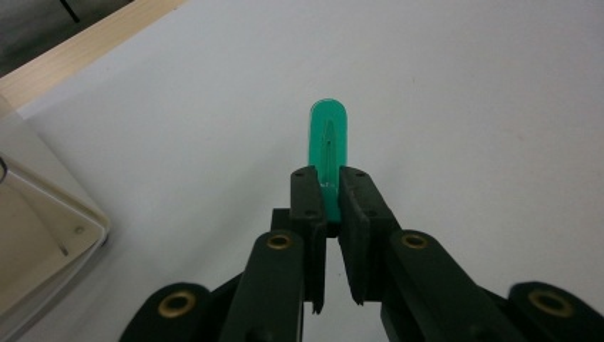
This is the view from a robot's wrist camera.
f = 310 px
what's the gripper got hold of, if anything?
it's holding a slim green object with a rounded end.
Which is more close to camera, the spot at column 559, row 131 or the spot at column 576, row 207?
The spot at column 576, row 207.
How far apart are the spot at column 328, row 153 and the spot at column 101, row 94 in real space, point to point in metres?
0.22 meters.
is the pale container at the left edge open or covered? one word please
open
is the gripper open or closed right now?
it's mostly closed, with its fingers pinched together around something.
